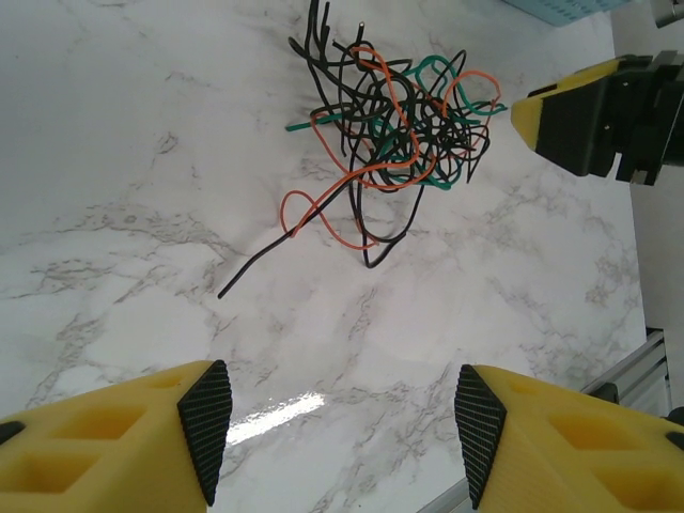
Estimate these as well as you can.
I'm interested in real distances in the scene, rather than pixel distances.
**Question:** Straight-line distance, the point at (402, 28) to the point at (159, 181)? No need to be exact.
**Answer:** Roughly 0.23 m

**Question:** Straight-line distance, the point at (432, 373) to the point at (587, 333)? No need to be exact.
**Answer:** Roughly 0.28 m

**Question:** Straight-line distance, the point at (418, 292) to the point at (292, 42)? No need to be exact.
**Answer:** Roughly 0.20 m

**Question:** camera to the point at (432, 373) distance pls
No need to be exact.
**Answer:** Roughly 0.33 m

